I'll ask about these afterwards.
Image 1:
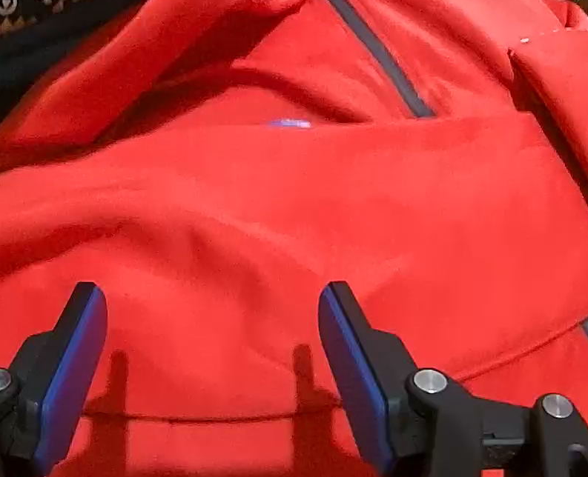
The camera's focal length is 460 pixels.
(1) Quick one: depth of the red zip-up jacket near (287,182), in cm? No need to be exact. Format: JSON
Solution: {"result_cm": 22}
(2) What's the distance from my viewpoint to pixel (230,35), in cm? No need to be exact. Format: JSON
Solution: {"result_cm": 25}
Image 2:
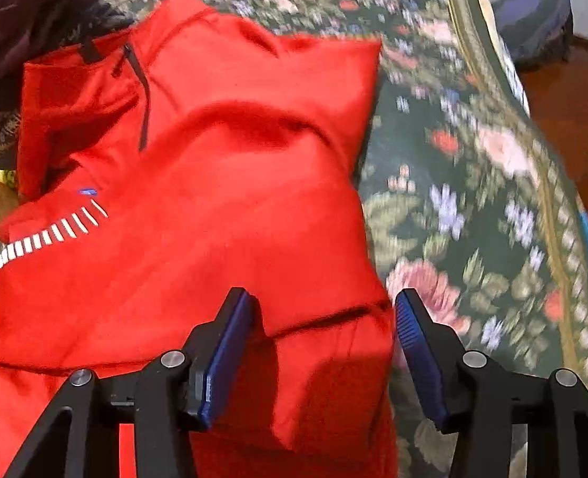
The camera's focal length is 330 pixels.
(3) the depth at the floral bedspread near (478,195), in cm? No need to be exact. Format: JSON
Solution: {"result_cm": 17}
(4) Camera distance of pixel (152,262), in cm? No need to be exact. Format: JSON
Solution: {"result_cm": 16}
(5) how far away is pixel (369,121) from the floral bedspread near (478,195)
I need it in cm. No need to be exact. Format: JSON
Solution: {"result_cm": 8}
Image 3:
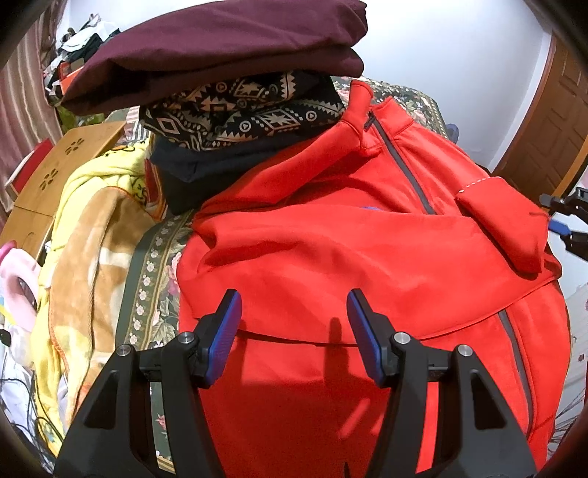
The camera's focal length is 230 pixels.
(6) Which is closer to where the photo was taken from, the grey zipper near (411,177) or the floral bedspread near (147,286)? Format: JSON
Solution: {"result": "floral bedspread"}
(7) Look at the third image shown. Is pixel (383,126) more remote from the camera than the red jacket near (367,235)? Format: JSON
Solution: {"result": true}
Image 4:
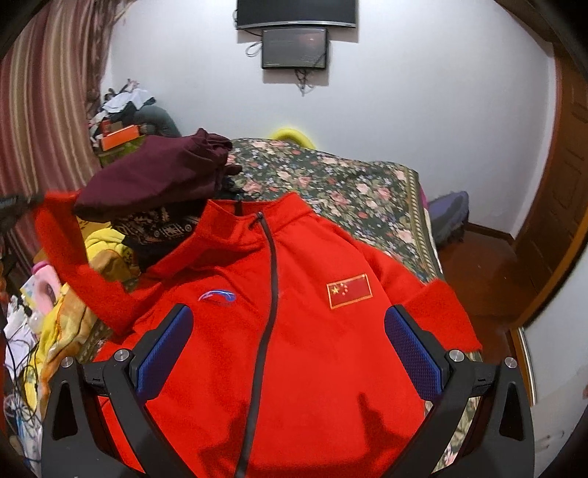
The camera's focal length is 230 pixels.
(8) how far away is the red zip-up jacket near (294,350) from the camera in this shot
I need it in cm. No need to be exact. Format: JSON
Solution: {"result_cm": 24}
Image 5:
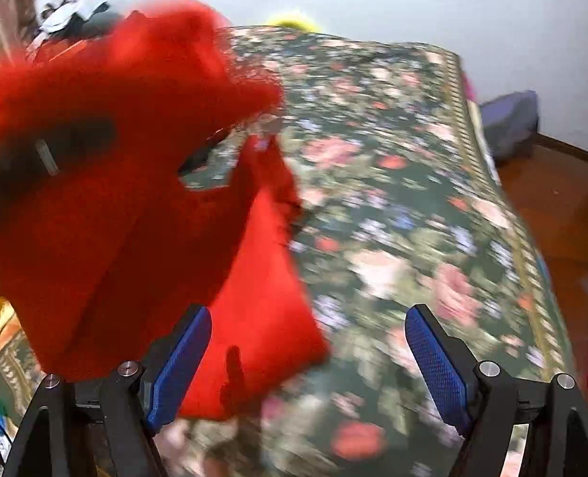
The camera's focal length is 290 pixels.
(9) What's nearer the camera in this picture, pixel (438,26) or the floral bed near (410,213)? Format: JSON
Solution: {"result": "floral bed near (410,213)"}
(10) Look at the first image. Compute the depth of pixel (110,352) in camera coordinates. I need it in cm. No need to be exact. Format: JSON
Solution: {"result_cm": 17}
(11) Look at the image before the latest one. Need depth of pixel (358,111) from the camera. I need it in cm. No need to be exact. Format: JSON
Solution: {"result_cm": 117}
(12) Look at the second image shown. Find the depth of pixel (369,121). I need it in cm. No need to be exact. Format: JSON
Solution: {"result_cm": 19}
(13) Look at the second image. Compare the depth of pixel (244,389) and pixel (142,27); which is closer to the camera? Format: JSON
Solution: {"result": "pixel (244,389)"}
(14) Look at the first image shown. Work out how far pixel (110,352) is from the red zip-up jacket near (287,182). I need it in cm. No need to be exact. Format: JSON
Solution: {"result_cm": 11}
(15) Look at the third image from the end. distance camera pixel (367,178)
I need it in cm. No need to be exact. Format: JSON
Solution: {"result_cm": 26}
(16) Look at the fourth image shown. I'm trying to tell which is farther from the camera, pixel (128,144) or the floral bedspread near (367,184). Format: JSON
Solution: {"result": "pixel (128,144)"}
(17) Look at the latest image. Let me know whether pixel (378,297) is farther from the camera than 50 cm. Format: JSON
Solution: {"result": false}
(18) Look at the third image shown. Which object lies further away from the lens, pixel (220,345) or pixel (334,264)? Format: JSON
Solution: {"result": "pixel (334,264)"}
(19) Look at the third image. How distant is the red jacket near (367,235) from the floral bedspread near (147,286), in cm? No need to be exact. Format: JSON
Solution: {"result_cm": 26}
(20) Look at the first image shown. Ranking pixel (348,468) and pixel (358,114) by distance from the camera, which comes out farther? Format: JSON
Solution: {"result": "pixel (358,114)"}
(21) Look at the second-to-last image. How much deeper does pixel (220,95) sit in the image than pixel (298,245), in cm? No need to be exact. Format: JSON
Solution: {"result_cm": 88}
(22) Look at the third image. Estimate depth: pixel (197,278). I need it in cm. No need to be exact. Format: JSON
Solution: {"result_cm": 21}
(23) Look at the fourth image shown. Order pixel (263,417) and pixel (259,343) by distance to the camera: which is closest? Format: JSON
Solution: {"result": "pixel (263,417)"}
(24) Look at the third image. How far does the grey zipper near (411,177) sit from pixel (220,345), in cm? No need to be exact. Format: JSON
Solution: {"result_cm": 30}
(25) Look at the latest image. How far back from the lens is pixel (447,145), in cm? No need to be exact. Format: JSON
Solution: {"result_cm": 46}
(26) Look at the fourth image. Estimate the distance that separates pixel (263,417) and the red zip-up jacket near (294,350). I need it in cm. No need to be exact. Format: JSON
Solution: {"result_cm": 9}
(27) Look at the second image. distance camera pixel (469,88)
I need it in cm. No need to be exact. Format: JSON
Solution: {"result_cm": 27}
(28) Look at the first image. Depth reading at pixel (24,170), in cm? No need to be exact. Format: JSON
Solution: {"result_cm": 21}
